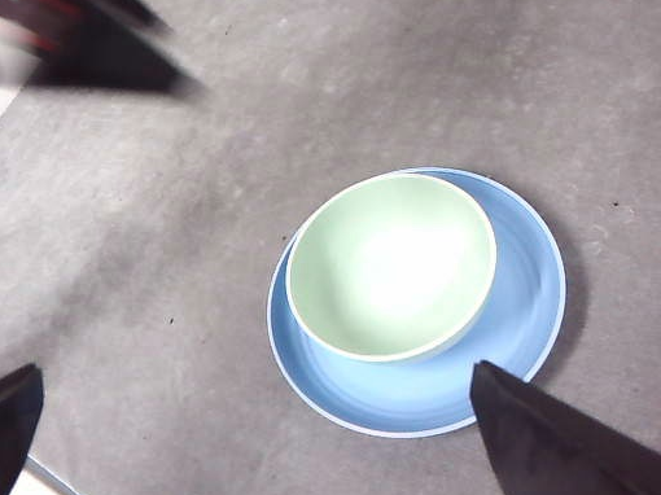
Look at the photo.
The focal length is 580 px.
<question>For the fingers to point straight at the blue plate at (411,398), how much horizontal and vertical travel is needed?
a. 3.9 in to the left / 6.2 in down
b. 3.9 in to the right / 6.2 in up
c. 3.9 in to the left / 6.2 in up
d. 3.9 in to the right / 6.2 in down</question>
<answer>d</answer>
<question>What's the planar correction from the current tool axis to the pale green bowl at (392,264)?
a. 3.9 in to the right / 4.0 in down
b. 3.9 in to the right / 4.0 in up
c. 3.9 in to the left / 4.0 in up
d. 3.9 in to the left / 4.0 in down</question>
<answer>a</answer>
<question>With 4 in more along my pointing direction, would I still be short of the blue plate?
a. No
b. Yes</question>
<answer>b</answer>
